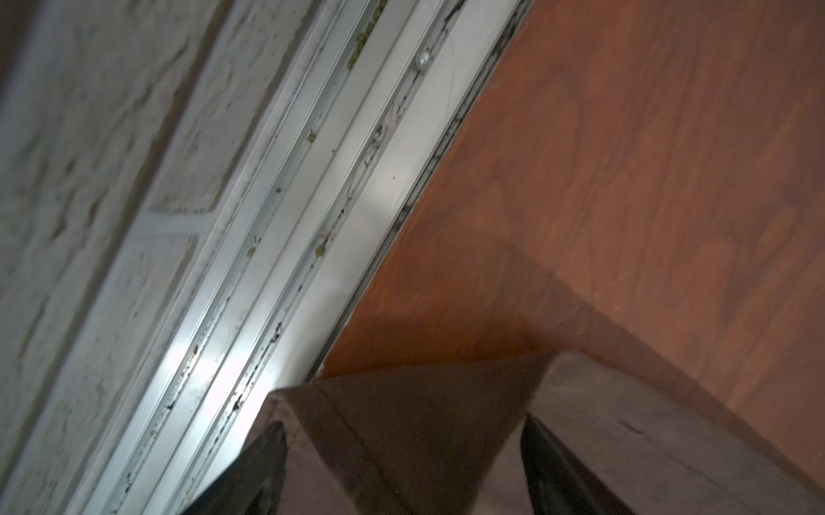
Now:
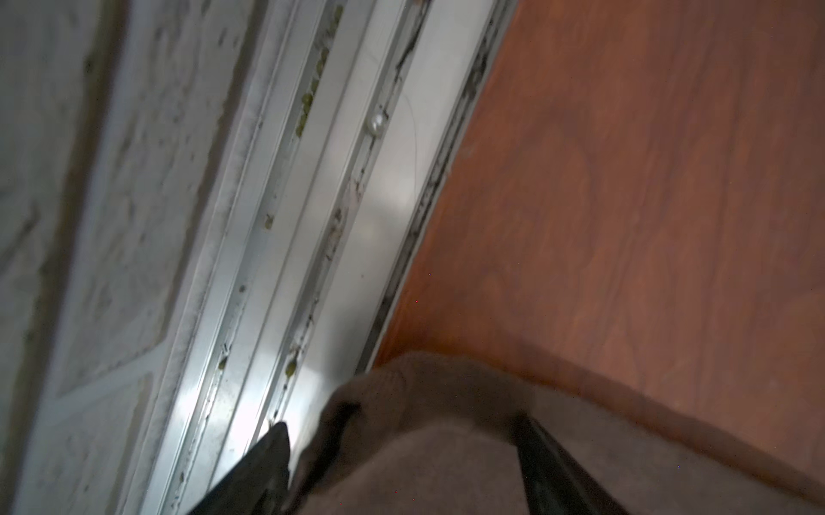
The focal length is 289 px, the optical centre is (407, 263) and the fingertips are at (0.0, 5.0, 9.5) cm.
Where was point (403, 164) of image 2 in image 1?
[439, 95]
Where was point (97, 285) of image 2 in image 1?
[195, 128]
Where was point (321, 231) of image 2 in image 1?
[363, 141]
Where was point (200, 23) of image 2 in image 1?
out of view
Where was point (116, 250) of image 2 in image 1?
[213, 105]
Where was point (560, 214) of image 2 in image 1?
[553, 146]
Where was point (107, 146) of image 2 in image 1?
[233, 15]
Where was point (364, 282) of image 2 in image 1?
[394, 183]
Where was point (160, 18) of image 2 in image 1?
out of view
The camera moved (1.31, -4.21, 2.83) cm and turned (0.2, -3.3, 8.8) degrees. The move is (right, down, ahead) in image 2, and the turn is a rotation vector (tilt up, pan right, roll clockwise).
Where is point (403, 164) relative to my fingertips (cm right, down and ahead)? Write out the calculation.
Match in image 1: (439, 95)
Lens distortion: small, but non-square pixels can throw off triangulation
Depth ≈ 10.9 cm
Right of the camera ≈ -0.1 cm
Down from the camera ≈ -3.5 cm
Offset = (right, down, depth) - fingertips = (-0.1, -3.5, 10.9) - (0.0, 5.0, 9.5) = (-0.1, -8.5, 1.4) cm
Would the fingertips close on that exact spot? no
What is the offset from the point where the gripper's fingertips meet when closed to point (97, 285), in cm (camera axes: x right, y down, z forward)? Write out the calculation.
Match in image 1: (195, 128)
Lens distortion: small, but non-square pixels can throw off triangulation
Depth ≈ 8.8 cm
Right of the camera = (x - centre x) * depth / focal length = (97 - 407) * 8.8 / 289 = -9.4 cm
Down from the camera = (y - centre y) * depth / focal length = (285 - 263) * 8.8 / 289 = 0.7 cm
Offset = (right, down, depth) - fingertips = (-9.4, 0.7, 8.8) - (0.0, 5.0, 9.5) = (-9.4, -4.3, -0.7) cm
Would the fingertips close on that exact spot? no
